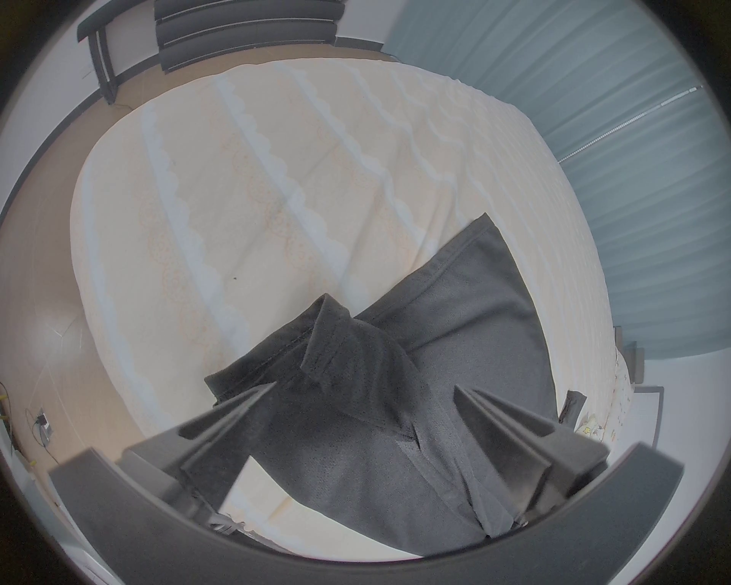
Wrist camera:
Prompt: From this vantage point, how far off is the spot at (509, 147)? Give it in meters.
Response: 0.315 m

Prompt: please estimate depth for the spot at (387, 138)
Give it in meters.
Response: 0.172 m

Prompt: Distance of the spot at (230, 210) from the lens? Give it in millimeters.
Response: 110 mm

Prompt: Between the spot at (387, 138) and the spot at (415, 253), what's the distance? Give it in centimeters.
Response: 13.0 cm

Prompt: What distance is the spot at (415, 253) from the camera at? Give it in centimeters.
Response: 15.6 cm

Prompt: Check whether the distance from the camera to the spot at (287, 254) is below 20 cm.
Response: Yes

